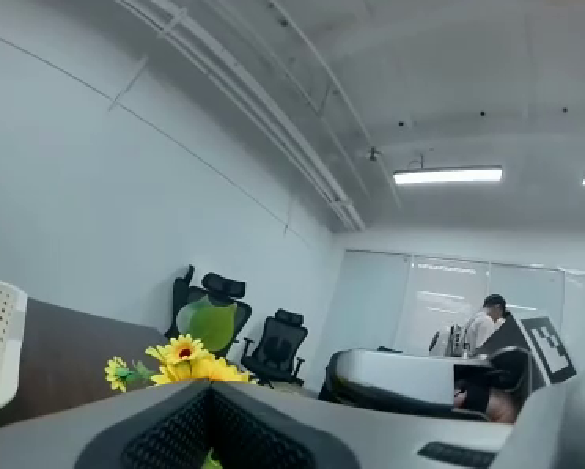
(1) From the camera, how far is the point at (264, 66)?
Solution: About 2.53 m.
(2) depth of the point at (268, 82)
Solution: About 2.61 m.
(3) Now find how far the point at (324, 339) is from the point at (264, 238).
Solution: About 1.87 m.
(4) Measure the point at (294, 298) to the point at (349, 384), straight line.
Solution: About 3.22 m.
